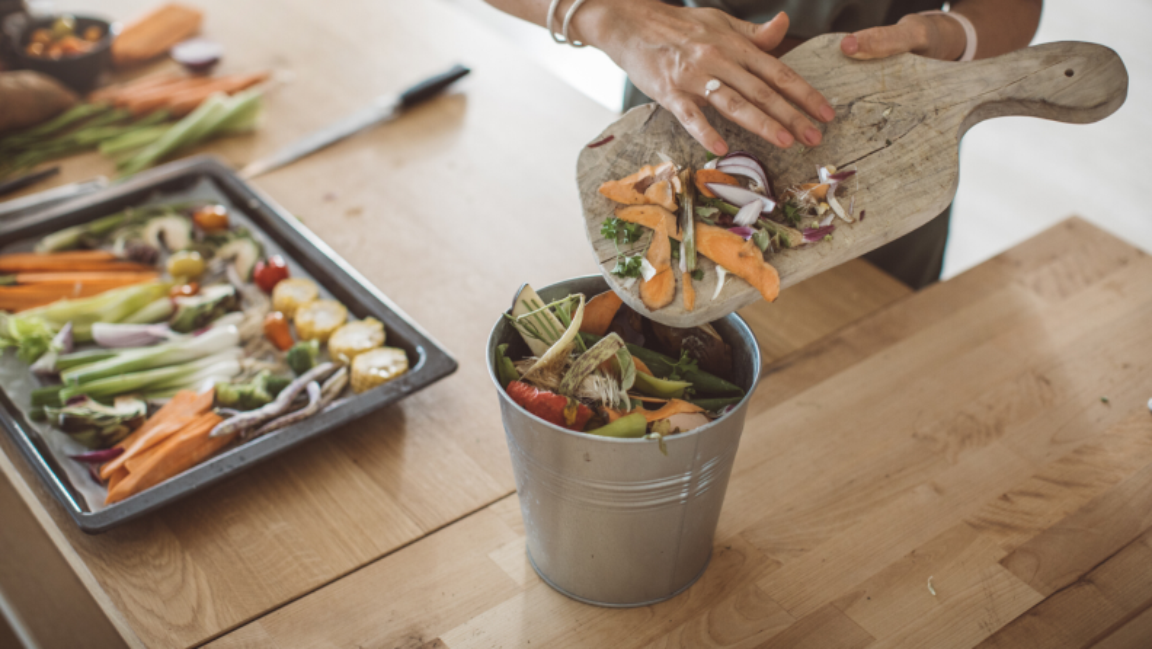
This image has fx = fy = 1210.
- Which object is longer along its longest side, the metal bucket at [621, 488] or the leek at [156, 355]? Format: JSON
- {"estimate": "metal bucket"}
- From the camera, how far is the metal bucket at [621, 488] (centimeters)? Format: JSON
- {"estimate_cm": 74.7}
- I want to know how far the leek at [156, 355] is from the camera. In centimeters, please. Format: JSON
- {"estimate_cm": 102.9}
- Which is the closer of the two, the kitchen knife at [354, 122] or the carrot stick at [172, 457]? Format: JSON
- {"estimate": "carrot stick"}
